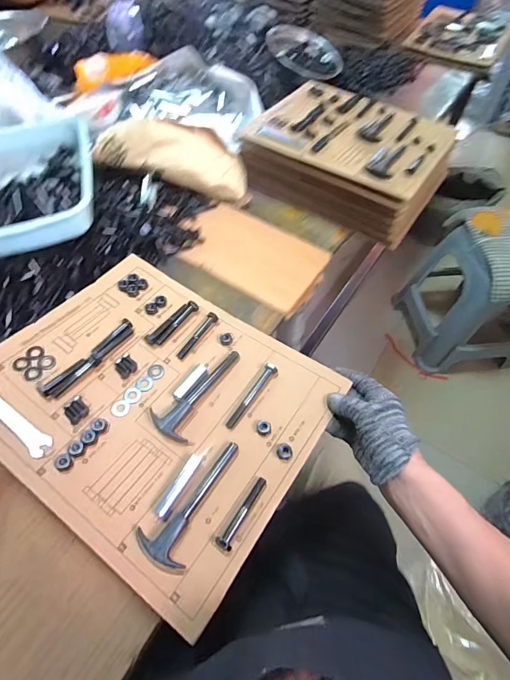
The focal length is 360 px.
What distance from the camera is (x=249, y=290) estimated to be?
0.685 meters

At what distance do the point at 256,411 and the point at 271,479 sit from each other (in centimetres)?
7.7

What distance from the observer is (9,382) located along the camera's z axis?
415 mm

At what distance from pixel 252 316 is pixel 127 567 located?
0.415 m

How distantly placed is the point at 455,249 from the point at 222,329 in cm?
112.1

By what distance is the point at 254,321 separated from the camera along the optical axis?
64.1 cm

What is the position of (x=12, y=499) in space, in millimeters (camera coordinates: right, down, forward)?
(-307, 202, 455)

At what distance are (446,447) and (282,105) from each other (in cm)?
133.8

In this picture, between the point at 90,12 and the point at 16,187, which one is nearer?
the point at 16,187

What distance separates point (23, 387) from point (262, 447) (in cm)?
28.2

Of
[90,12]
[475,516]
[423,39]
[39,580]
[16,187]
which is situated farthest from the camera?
[90,12]

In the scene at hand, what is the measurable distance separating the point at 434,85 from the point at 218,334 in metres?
1.242

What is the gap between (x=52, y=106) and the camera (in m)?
0.902

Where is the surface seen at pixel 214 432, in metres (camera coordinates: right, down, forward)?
(-0.046, 0.107, 0.415)

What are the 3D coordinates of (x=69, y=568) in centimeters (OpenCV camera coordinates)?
(-21.0, 25.9, 40.9)

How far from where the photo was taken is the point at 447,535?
343mm

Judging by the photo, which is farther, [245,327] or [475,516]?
[245,327]

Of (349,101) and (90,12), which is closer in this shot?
(349,101)

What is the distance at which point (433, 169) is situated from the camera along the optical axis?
70.5 centimetres

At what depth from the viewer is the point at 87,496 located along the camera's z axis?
368 mm

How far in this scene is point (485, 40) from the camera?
1.308 meters

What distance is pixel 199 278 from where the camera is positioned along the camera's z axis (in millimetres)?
693

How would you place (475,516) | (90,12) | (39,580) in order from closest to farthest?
(475,516), (39,580), (90,12)
